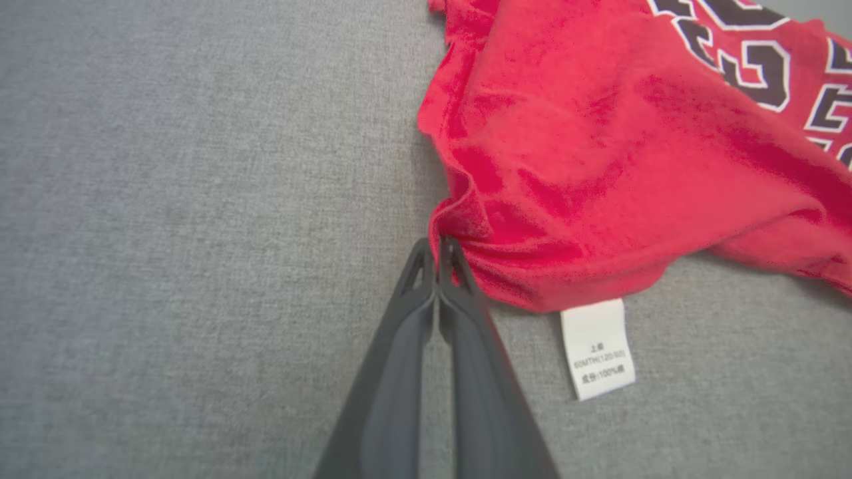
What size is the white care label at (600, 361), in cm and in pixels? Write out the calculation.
True size ≈ 3.1 cm
Edges: (590, 305), (606, 393)
Size in the image = √((606 − 590)² + (393 − 305)²) = 89 px
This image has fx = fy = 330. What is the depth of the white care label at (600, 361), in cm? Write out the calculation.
Distance from the camera = focal length × true size / size in the image = 330 × 3.1 / 89 = 11.5 cm
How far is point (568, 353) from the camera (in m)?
0.117
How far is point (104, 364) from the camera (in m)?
0.095
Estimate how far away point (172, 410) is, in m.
0.094
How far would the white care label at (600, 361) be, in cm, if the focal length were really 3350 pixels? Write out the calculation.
Distance from the camera = focal length × true size / size in the image = 3350 × 3.1 / 89 = 116.7 cm
